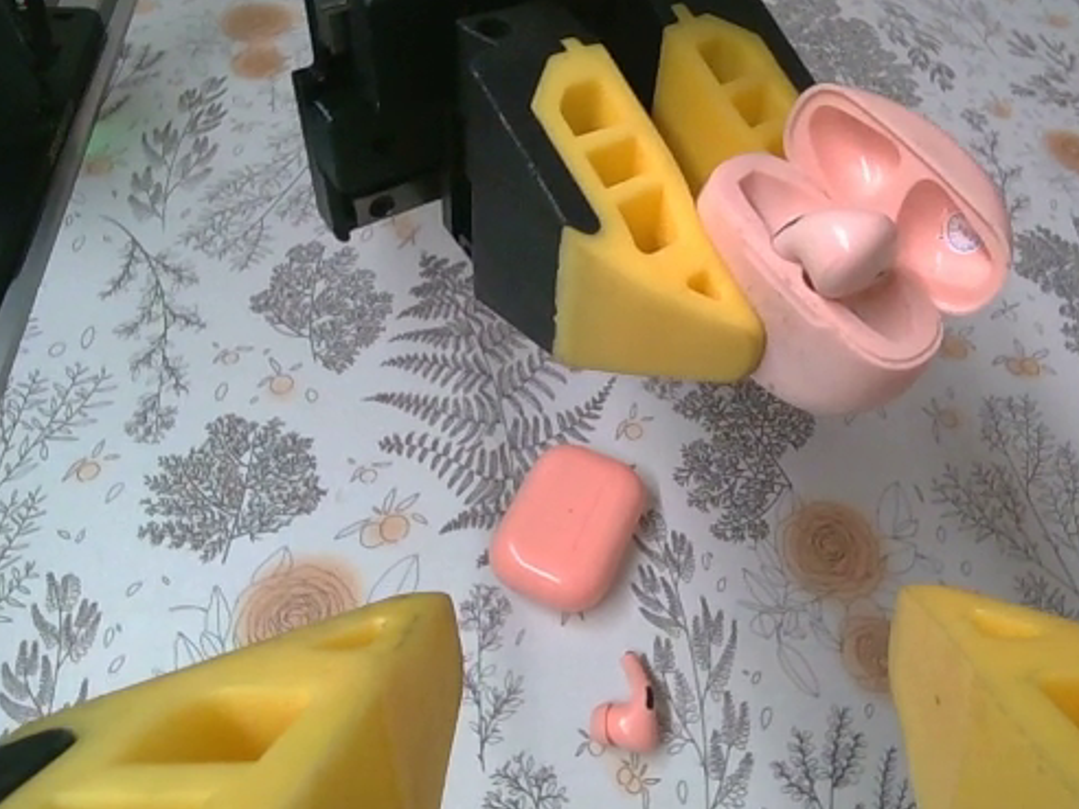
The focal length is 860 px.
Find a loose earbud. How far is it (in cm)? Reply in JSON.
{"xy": [628, 720], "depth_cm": 27.0}
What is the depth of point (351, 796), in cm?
6.4
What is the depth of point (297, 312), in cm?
36.9
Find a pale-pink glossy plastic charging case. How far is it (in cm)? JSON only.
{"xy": [858, 294], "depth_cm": 13.9}
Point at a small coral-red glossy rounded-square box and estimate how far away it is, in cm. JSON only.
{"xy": [569, 527], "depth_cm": 30.1}
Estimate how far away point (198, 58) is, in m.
0.47
